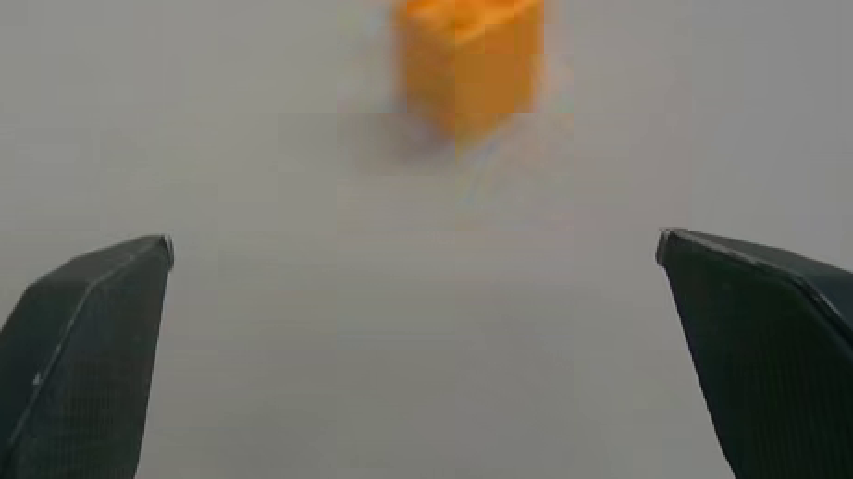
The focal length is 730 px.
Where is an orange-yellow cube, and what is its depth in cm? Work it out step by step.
Location: (470, 15)
Endpoints: (398, 46), (541, 46)
Apparent size = 541 - 398 = 143 px
Physical size ~ 3.8 cm
Distance from the camera = focal length * physical size / apparent size = 730 * 3.8 / 143 = 19.4 cm
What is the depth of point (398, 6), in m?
0.194
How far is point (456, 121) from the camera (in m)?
0.196
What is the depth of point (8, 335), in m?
0.067
